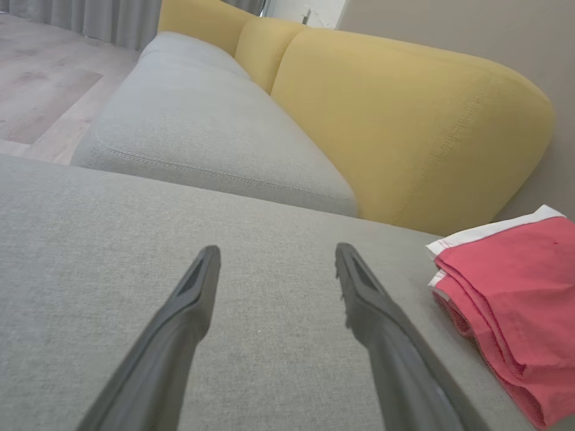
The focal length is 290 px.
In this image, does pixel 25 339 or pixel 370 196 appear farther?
pixel 370 196

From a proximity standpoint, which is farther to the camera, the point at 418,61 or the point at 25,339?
the point at 418,61

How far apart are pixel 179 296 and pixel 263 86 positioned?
1.647 metres

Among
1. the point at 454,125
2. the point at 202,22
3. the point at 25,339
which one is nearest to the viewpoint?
the point at 25,339

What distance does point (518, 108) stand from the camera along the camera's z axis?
1.825ft

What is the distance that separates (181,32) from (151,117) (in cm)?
224.8

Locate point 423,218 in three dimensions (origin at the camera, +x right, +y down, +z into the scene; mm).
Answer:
(297, 8, 649)

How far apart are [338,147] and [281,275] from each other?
666mm

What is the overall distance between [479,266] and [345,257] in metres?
0.241

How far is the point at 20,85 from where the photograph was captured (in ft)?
4.250

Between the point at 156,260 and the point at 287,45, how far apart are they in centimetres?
148.8

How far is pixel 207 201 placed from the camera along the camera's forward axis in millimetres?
343

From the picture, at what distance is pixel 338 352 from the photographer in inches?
8.21

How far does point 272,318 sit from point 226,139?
0.440 m

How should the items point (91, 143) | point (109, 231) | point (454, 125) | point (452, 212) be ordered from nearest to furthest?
point (109, 231) < point (91, 143) < point (454, 125) < point (452, 212)

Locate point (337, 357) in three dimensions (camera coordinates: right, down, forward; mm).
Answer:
(36, 101, 205)

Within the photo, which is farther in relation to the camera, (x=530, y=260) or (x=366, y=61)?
(x=366, y=61)

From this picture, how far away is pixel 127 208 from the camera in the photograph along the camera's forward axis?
27.0 cm

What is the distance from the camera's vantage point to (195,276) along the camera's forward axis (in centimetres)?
8.8

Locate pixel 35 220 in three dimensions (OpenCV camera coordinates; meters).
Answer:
(-0.195, 0.004, 0.214)

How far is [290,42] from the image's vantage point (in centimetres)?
136.3

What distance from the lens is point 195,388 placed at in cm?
15.4

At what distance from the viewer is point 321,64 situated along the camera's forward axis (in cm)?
104.9
